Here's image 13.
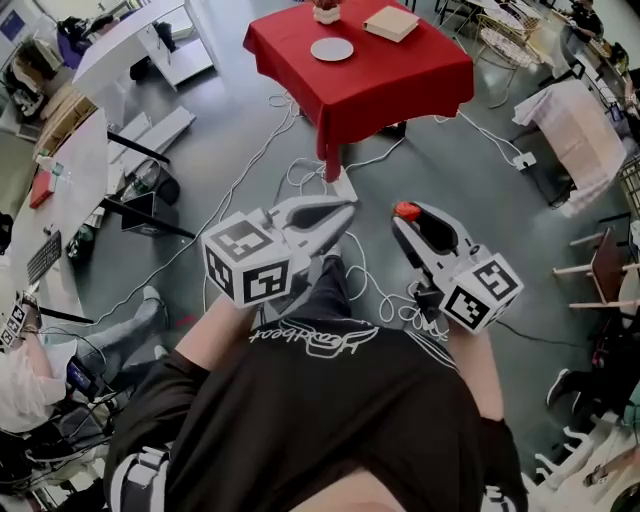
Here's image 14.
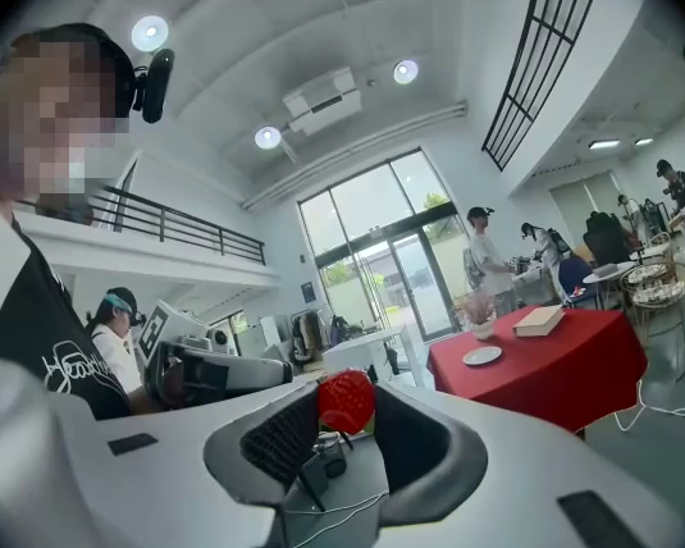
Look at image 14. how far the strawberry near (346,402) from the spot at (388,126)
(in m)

5.36 m

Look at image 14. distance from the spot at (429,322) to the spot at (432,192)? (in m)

2.97 m

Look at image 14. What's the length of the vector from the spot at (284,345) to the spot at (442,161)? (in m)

5.50 m

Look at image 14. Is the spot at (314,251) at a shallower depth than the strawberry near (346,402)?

no

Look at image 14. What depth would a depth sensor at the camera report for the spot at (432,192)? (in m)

4.12 m

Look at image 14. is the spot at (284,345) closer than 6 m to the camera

yes

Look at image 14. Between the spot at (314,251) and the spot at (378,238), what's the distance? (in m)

1.58 m

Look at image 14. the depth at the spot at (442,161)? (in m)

3.85 m

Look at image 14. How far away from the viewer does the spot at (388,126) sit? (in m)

3.92 m

